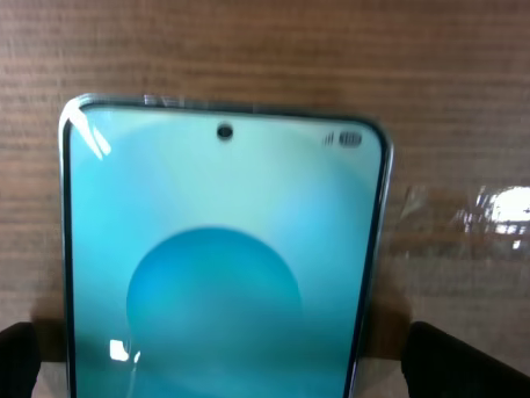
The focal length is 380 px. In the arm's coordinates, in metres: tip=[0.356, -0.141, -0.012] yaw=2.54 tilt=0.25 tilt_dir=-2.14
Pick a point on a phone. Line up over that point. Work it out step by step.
Phone: pixel (218, 355)
Where the gripper would land: (221, 342)
Offset right in the picture ≈ -0.001 m
Offset up in the picture ≈ -0.003 m
Picture right, in the arm's axes = (cos(yaw), sin(yaw)) = (cos(2.54), sin(2.54)) = (-0.824, 0.566)
Picture up, in the arm's axes = (-sin(yaw), cos(yaw)) = (-0.566, -0.824)
Move = offset right * picture right + offset up * picture up = -0.001 * (-0.824, 0.566) + (-0.003) * (-0.566, -0.824) = (0.003, 0.002) m
Goal = tip + move = (0.356, -0.141) + (0.003, 0.002) = (0.359, -0.139) m
Distance to move = sqrt(0.003^2 + 0.002^2) = 0.004 m
Lined up before moving (within 0.02 m)? 0.004 < 0.02, so yes
